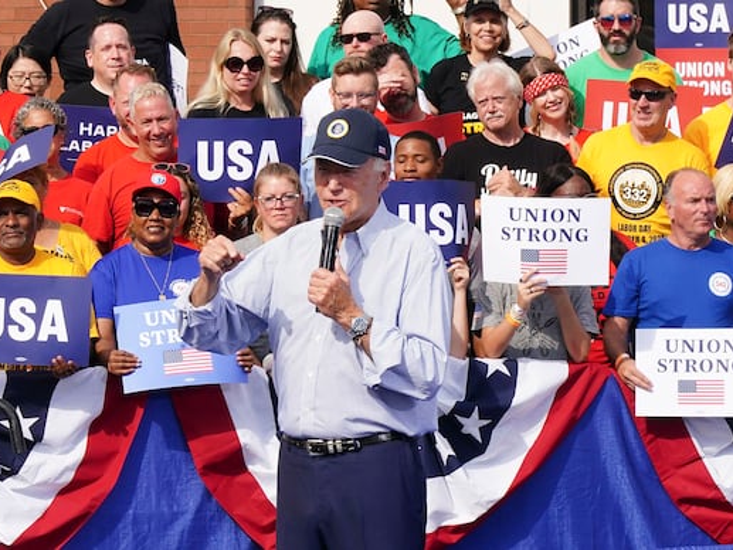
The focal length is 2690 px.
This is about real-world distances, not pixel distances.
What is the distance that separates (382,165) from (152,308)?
320 centimetres

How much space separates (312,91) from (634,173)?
7.68ft

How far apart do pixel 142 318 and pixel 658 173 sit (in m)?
4.02

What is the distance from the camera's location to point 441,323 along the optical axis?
8.99m

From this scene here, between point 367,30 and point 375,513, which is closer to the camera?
point 375,513

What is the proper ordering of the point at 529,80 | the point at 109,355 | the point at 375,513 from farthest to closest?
1. the point at 529,80
2. the point at 109,355
3. the point at 375,513

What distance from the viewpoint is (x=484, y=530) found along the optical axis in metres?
12.8

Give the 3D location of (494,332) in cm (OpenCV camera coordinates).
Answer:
(61, 27, 1284)

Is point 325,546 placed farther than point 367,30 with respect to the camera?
No

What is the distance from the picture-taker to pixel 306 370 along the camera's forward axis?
9.12 metres

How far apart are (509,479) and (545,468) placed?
20 centimetres

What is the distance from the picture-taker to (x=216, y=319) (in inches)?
354

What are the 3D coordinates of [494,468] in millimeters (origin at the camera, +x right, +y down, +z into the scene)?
(605, 917, 12767)

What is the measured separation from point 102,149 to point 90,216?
1296 millimetres

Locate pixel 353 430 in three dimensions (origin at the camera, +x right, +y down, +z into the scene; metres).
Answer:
(-0.04, 0.52, 9.08)

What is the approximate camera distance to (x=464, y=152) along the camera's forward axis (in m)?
14.9

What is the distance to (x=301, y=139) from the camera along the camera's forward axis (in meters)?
13.9

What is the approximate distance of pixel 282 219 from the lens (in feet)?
43.8

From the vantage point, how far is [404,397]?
9.15 m

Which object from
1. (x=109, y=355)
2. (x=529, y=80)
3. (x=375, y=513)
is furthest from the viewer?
(x=529, y=80)

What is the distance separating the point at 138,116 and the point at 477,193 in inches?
74.4

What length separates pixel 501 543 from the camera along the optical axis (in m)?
12.8

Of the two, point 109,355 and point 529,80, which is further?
point 529,80
